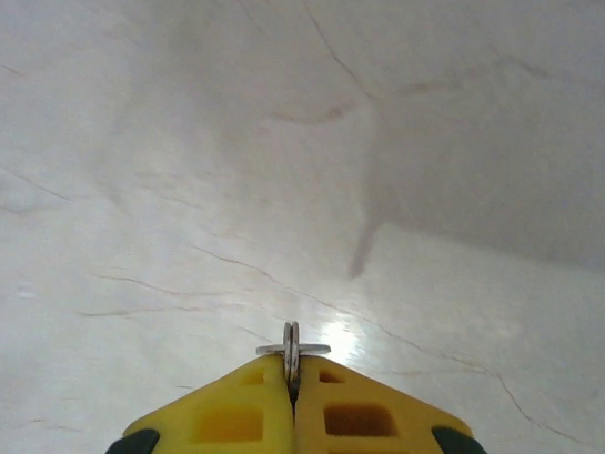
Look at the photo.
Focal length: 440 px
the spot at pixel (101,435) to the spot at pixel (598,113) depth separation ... 9.0 centimeters.
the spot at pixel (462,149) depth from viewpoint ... 11.6 centimeters.
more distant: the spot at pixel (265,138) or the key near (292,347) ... The spot at pixel (265,138).
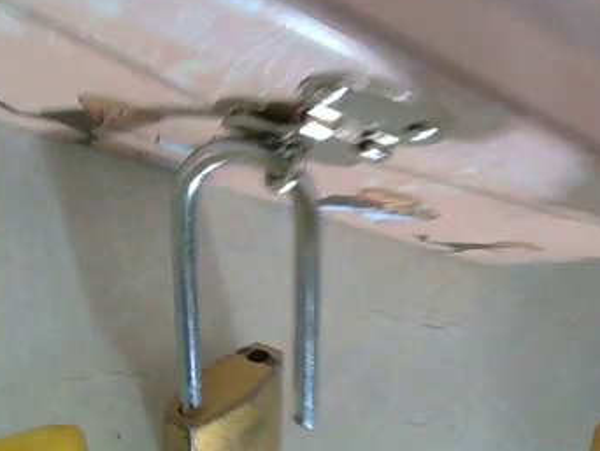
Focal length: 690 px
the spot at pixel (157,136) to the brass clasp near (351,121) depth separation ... 3.0 centimeters.
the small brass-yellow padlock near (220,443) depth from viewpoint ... 13.1 centimeters.
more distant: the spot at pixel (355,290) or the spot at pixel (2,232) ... The spot at pixel (355,290).
